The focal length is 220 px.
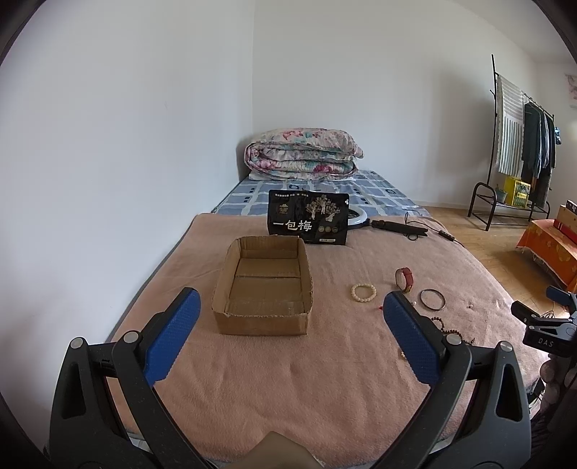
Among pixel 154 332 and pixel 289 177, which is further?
pixel 289 177

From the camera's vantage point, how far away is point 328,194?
0.626 meters

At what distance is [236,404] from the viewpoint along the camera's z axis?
0.241 m

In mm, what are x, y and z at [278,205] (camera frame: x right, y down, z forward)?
(-30, -64, 649)

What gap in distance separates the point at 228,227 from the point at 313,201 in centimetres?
30.8

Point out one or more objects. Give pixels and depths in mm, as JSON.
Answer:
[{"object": "pink blanket-covered bed", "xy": [324, 378], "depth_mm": 284}, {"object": "black printed pouch", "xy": [308, 221], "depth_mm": 646}, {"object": "open brown cardboard box", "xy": [263, 288], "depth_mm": 471}]

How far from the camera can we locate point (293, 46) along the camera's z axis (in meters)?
1.385

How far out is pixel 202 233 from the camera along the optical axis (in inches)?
27.52

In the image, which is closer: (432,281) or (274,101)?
(432,281)

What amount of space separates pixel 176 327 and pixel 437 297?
53.3cm

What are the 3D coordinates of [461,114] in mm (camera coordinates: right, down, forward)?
(1711, -1115, 1492)

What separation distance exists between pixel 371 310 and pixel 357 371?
0.147m

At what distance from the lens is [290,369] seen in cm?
30.2

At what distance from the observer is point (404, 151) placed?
1.732 metres

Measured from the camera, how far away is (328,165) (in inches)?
53.76

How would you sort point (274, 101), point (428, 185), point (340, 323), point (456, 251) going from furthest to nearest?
point (428, 185), point (274, 101), point (456, 251), point (340, 323)

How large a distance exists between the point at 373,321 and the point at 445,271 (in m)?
0.303

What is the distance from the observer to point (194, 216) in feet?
2.587
